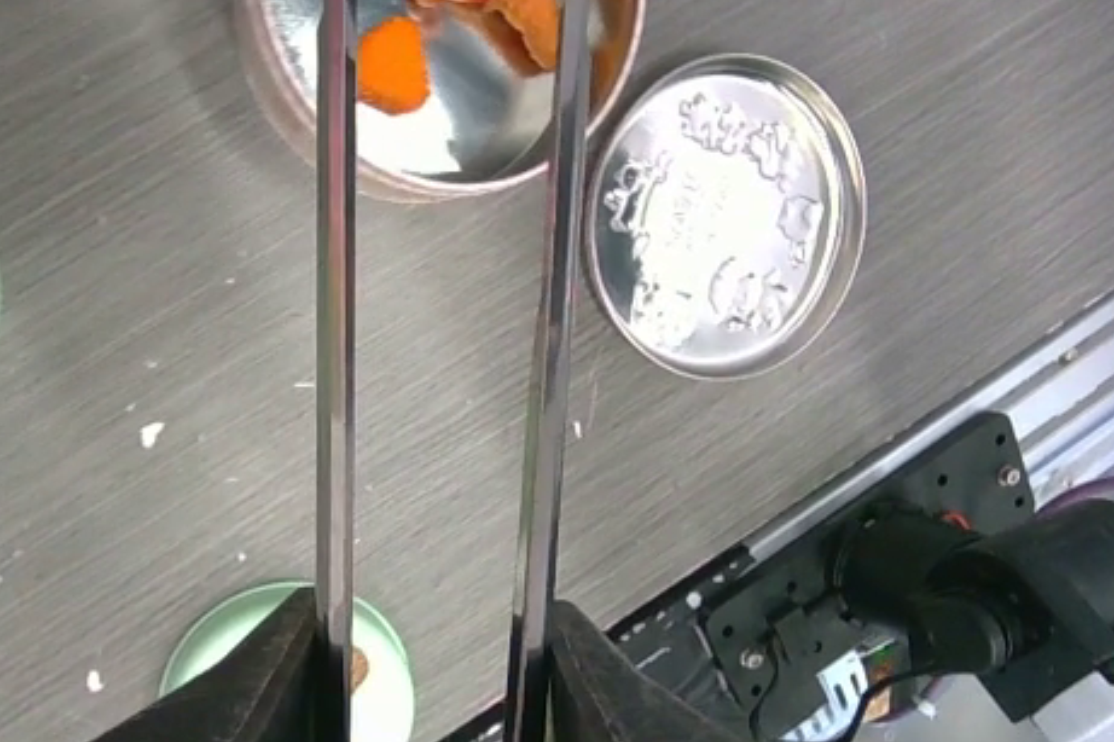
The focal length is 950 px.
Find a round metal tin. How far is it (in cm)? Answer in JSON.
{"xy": [726, 187], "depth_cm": 42.0}
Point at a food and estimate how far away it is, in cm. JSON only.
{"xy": [395, 76], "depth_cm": 34.7}
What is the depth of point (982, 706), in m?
0.544
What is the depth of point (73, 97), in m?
0.340
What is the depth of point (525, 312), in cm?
40.9
